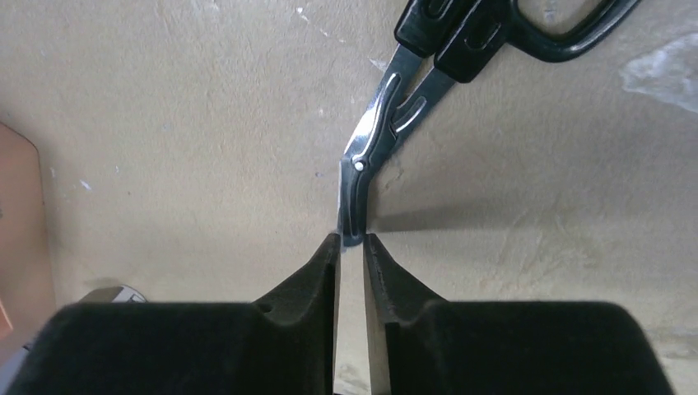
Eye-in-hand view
<question>Would you say the point at 483,59 or the point at 76,224 is farther from the camera?
A. the point at 483,59
B. the point at 76,224</question>
<answer>B. the point at 76,224</answer>
<question>Tell me whether the point at 608,103 is closer to the camera than the point at 66,32.
A. Yes
B. No</question>
<answer>A. Yes</answer>
<question>For the log: distance between the point at 608,103 and the point at 123,184?
A. 13.2 centimetres
B. 8.0 centimetres
C. 21.8 centimetres</question>
<answer>C. 21.8 centimetres</answer>
<question>I want to know how far the point at 657,153 is from the camera.
A. 5.5 centimetres
B. 18.2 centimetres
C. 32.9 centimetres
D. 10.0 centimetres</question>
<answer>D. 10.0 centimetres</answer>
<question>Of the point at 183,20 and the point at 123,184, which is a longer way from the camera?
A. the point at 123,184
B. the point at 183,20</question>
<answer>A. the point at 123,184</answer>
<question>How far would I have to move to get from the point at 66,32 to the point at 183,20 in a straight line?
A. 1.2 centimetres
B. 5.7 centimetres
C. 3.4 centimetres
D. 2.1 centimetres</question>
<answer>B. 5.7 centimetres</answer>
